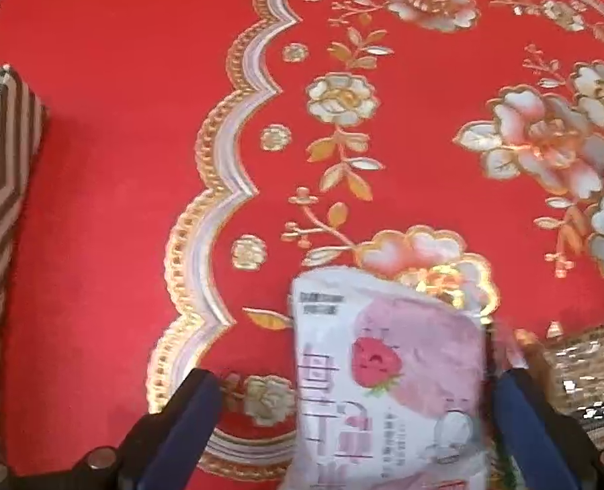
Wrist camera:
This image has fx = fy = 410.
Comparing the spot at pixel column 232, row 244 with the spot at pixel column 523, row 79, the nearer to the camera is the spot at pixel column 232, row 244.
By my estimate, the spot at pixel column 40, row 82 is 0.168 m from the camera.
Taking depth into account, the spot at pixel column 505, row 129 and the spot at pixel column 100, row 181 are 0.161 m apart.
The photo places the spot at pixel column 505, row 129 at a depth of 0.146 m.
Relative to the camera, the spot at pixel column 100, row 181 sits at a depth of 0.146 m.
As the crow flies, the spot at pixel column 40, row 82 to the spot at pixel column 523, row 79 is 0.234 m.
